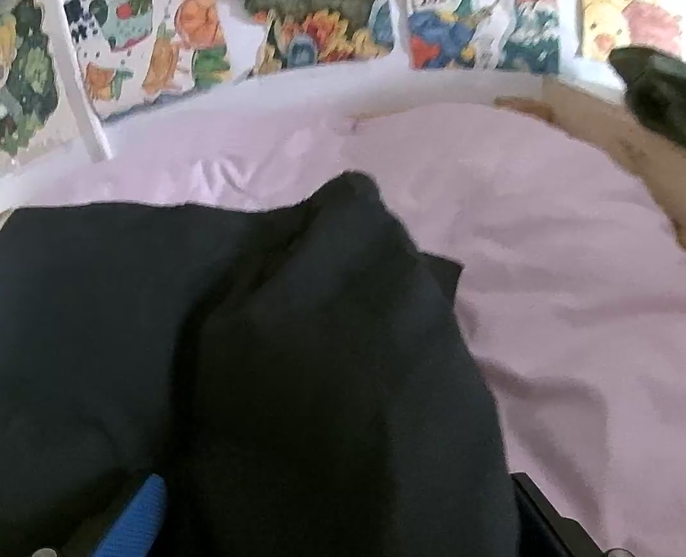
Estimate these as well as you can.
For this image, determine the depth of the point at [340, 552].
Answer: Roughly 68mm from the viewpoint.
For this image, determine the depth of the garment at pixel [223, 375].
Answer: Roughly 107mm from the viewpoint.
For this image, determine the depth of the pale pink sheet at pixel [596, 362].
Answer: Roughly 179mm from the viewpoint.
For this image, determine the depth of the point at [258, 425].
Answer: Roughly 95mm from the viewpoint.
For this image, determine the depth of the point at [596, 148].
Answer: Roughly 317mm from the viewpoint.
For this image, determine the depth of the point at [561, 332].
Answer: Roughly 207mm from the viewpoint.
